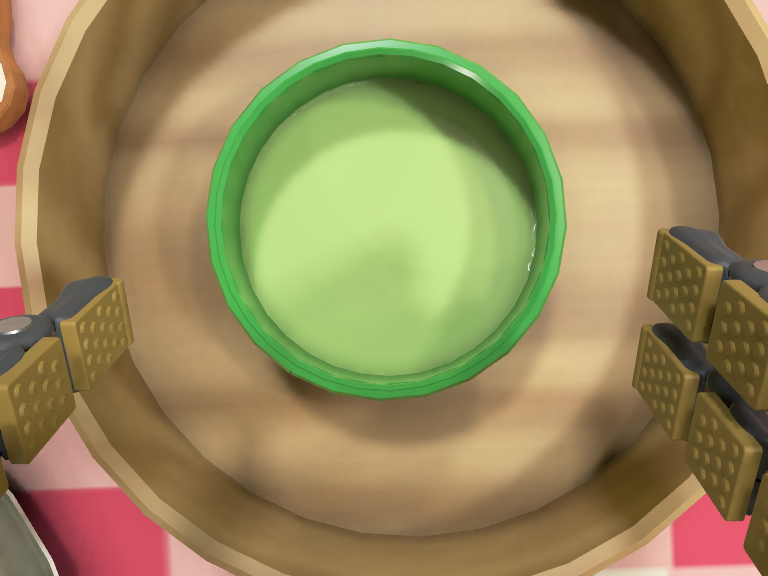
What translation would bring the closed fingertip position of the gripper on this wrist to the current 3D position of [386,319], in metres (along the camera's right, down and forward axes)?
(0.001, 0.007, 0.093)

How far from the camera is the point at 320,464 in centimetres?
28.3

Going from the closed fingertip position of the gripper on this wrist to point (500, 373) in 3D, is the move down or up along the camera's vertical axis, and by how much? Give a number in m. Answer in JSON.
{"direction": "down", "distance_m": 0.032}

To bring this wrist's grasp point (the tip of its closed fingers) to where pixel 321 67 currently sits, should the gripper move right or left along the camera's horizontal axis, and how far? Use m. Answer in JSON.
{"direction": "left", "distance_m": 0.022}

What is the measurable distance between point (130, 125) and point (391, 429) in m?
0.17

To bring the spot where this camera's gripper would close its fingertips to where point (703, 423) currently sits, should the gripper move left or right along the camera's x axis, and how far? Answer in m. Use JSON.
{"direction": "right", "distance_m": 0.066}

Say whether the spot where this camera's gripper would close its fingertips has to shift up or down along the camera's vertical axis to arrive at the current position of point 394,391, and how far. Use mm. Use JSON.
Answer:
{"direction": "down", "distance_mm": 31}

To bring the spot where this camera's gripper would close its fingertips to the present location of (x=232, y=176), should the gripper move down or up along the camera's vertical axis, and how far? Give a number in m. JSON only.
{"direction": "up", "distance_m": 0.045}

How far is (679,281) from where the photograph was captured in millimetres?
147

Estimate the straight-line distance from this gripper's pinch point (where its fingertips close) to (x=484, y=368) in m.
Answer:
0.07

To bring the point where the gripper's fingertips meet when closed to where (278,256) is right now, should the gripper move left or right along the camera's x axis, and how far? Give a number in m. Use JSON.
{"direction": "left", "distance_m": 0.043}

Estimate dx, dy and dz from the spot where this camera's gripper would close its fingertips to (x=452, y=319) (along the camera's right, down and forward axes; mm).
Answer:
(27, 7, 92)

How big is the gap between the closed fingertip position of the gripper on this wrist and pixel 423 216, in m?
0.10

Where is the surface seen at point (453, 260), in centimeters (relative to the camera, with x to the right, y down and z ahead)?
(2.8, -1.1, 26.0)

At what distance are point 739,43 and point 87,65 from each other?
0.765 feet

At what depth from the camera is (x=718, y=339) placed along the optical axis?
0.427ft

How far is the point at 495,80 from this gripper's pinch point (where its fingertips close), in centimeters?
10.0

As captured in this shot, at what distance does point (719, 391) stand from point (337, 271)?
15.5 cm

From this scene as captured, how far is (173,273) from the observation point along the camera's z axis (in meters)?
0.28

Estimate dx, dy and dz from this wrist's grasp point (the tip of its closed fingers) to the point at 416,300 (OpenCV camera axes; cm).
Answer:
(1.3, 0.0, 9.2)
